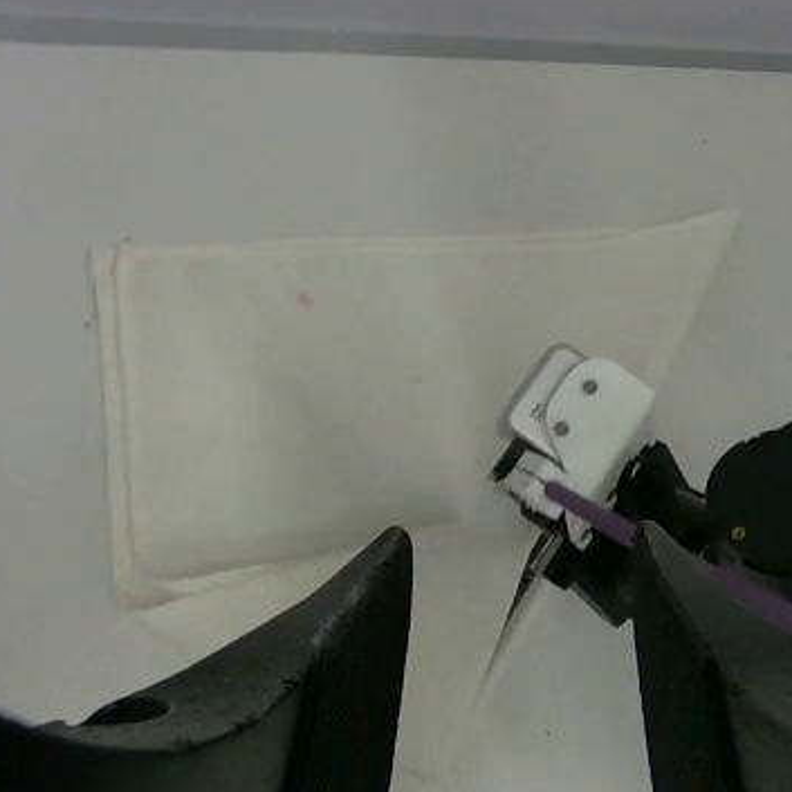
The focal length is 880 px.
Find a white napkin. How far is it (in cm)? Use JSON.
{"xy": [304, 391], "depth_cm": 54.1}
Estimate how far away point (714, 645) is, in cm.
9.1
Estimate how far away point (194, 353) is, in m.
0.526
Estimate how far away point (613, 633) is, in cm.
55.4
